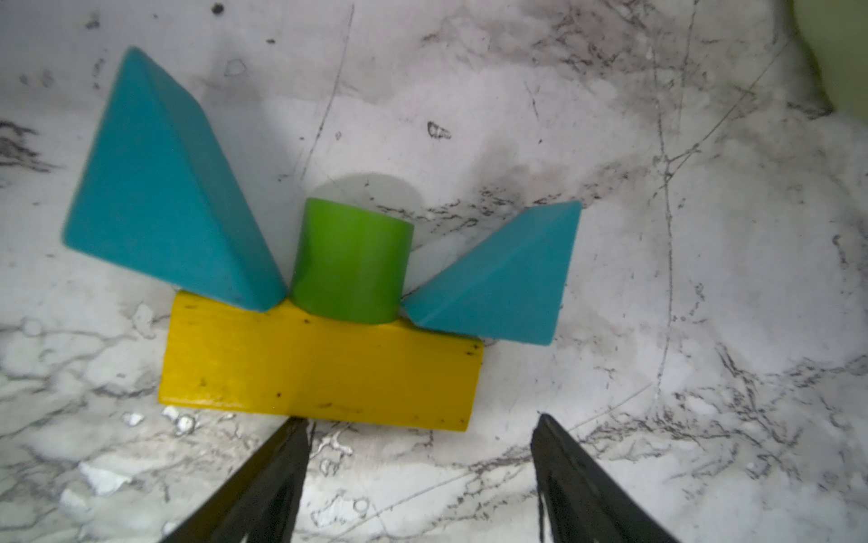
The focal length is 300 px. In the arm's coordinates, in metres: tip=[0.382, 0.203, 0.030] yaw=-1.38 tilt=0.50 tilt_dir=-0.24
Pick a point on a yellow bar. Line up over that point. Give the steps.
Yellow bar: pixel (285, 360)
Going straight down, the gripper lands at: (426, 439)
Offset right in the picture ≈ -0.041 m
Offset up in the picture ≈ 0.026 m
Picture right, in the arm's axes = (cos(yaw), sin(yaw)) = (cos(-1.38), sin(-1.38)) = (0.190, -0.982)
Picture up, in the arm's axes = (-sin(yaw), cos(yaw)) = (0.982, 0.190)
Move = offset right · picture right + offset up · picture up = -0.041 · (0.190, -0.982) + 0.026 · (0.982, 0.190) = (0.018, 0.045) m
Target = tip + move = (0.382, 0.203) + (0.018, 0.045) = (0.400, 0.248) m
Length of the move = √(0.018² + 0.045²) = 0.048 m
Lined up before moving (within 0.02 m)? 0.048 ≥ 0.02, so no
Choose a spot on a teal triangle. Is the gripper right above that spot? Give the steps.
Teal triangle: pixel (161, 216)
Going straight down, the gripper lands at: (426, 439)
Offset right in the picture ≈ -0.063 m
Offset up in the picture ≈ 0.060 m
Picture right, in the arm's axes = (cos(yaw), sin(yaw)) = (cos(-1.38), sin(-1.38)) = (0.190, -0.982)
Picture up, in the arm's axes = (-sin(yaw), cos(yaw)) = (0.982, 0.190)
Move = offset right · picture right + offset up · picture up = -0.063 · (0.190, -0.982) + 0.060 · (0.982, 0.190) = (0.047, 0.073) m
Target = tip + move = (0.382, 0.203) + (0.047, 0.073) = (0.429, 0.276) m
Length of the move = √(0.047² + 0.073²) = 0.087 m
Lined up (within 0.02 m)? 0.087 ≥ 0.02, so no
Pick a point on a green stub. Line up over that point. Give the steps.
Green stub: pixel (354, 245)
Going straight down, the gripper lands at: (426, 439)
Offset right in the picture ≈ -0.023 m
Offset up in the picture ≈ 0.055 m
Picture right, in the arm's axes = (cos(yaw), sin(yaw)) = (cos(-1.38), sin(-1.38)) = (0.190, -0.982)
Picture up, in the arm's axes = (-sin(yaw), cos(yaw)) = (0.982, 0.190)
Move = offset right · picture right + offset up · picture up = -0.023 · (0.190, -0.982) + 0.055 · (0.982, 0.190) = (0.050, 0.033) m
Target = tip + move = (0.382, 0.203) + (0.050, 0.033) = (0.432, 0.236) m
Length of the move = √(0.050² + 0.033²) = 0.060 m
Lined up before moving (within 0.02 m)? 0.060 ≥ 0.02, so no
